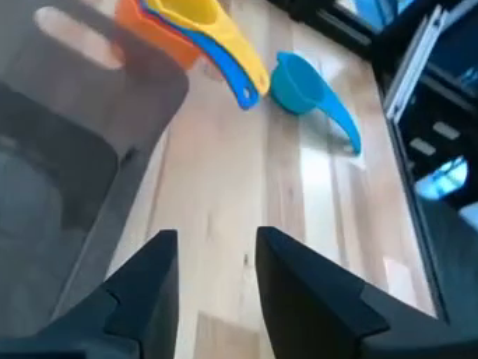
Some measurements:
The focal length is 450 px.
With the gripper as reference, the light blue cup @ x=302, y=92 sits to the right.
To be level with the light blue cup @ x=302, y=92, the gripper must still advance 35 cm.
